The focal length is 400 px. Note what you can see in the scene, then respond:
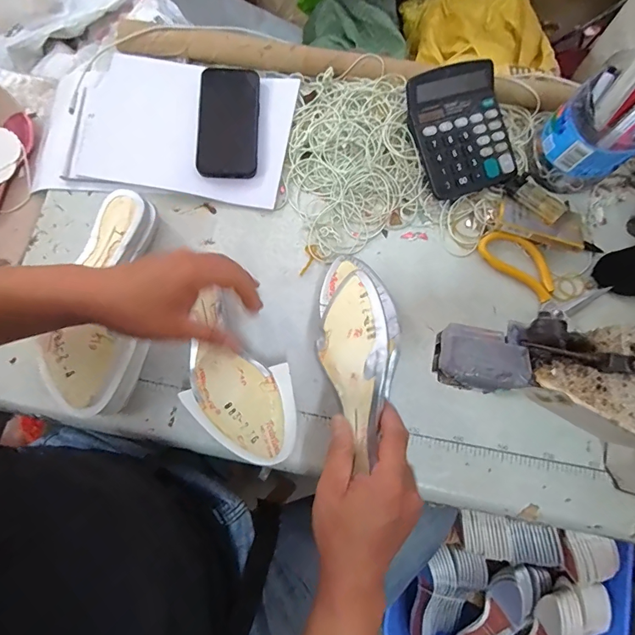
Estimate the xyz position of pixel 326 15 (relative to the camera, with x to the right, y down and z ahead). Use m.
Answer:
(0.020, -0.699, 0.930)

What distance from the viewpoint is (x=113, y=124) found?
54.2cm

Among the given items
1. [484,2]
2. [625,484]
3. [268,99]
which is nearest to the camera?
[625,484]

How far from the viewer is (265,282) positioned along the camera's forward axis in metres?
0.490

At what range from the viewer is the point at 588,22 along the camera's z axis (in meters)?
0.810

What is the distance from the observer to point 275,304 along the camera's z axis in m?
0.483

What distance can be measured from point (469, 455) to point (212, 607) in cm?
29.7

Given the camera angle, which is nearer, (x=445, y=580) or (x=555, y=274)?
(x=555, y=274)

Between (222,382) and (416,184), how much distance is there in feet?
1.084

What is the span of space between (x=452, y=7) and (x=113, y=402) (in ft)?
3.174

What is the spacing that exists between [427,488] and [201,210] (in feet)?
1.409

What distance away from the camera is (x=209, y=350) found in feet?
1.441

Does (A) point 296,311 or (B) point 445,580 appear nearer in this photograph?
(A) point 296,311

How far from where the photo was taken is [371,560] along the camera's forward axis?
0.327 metres

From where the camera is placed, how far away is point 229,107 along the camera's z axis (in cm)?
50.8

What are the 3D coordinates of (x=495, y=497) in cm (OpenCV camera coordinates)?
(19.6, 19.8, 44.2)

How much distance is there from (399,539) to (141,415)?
30.5 centimetres

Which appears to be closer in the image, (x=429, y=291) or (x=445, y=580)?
(x=429, y=291)

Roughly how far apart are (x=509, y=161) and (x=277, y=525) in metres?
0.543

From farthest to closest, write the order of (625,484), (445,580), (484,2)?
1. (445,580)
2. (484,2)
3. (625,484)

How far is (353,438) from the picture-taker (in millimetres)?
379

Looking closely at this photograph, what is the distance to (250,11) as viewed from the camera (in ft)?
3.377

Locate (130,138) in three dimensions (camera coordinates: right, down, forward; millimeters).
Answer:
(-256, -245, 550)
